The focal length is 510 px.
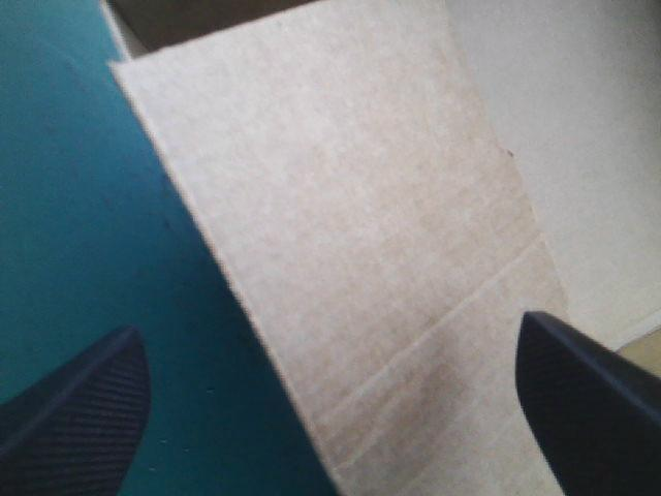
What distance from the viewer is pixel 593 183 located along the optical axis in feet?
0.745

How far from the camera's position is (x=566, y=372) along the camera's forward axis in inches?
3.85

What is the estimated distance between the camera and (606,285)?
0.232 metres

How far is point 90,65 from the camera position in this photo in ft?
0.684

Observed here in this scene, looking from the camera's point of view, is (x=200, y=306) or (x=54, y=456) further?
(x=200, y=306)

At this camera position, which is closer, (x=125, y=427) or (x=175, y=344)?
(x=125, y=427)

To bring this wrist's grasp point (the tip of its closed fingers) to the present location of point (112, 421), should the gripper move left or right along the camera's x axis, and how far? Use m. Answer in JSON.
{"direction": "left", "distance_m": 0.044}

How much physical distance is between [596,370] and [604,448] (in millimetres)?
13

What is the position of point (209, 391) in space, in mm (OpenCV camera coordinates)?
(-51, 73, 224)

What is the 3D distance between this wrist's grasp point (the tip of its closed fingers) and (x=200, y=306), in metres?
0.115

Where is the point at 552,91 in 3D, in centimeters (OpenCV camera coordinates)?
(9.7, -5.7, 22.2)

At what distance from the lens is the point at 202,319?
221 mm

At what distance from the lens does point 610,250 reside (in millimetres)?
231

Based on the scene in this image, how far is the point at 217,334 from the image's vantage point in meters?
0.222

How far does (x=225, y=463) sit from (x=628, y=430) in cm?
18.7

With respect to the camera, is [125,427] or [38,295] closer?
[125,427]

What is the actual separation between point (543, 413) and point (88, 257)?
0.595 feet

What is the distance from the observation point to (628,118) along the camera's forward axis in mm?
227

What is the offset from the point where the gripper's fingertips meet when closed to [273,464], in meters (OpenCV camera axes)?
(-0.025, 0.076, 0.109)

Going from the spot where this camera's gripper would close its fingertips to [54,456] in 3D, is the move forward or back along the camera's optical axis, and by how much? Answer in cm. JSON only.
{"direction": "back", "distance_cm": 3.8}

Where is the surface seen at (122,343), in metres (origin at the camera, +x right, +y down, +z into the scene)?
(-0.042, 0.025, 0.106)

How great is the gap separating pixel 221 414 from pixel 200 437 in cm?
1.3

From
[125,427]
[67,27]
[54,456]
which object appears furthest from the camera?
[67,27]

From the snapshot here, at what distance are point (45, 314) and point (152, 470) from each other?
8.1cm

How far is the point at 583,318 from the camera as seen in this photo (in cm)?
23.2

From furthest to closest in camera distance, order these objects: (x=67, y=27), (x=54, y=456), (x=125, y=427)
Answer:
1. (x=67, y=27)
2. (x=125, y=427)
3. (x=54, y=456)

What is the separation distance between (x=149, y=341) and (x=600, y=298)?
20.0cm
